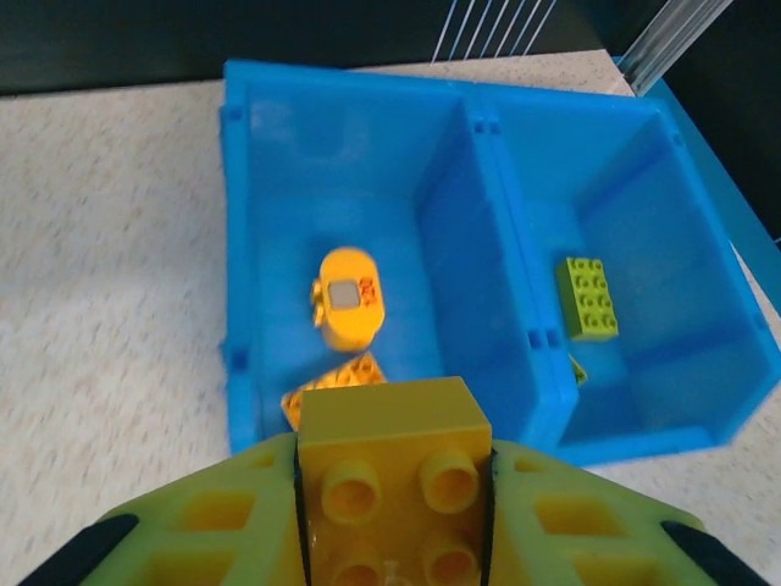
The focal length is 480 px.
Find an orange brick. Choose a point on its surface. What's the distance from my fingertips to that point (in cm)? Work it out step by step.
Where the fingertips would meet: pixel (396, 466), depth ≈ 9.3 cm
Orange brick: pixel (388, 434), depth ≈ 7.5 cm
Forward = object depth − fingertip depth = 7.5 − 9.3 = -1.8 cm
Right of the fingertips ≈ -0.2 cm
Down from the fingertips ≈ -1.2 cm
Straight-line distance = √(forward² + right² + down²) = √((-1.8)² + (-0.2)² + (-1.2)²) = 2.2 cm
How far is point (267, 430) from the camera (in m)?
0.292
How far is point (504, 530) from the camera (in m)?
0.060
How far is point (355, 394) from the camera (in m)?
0.089
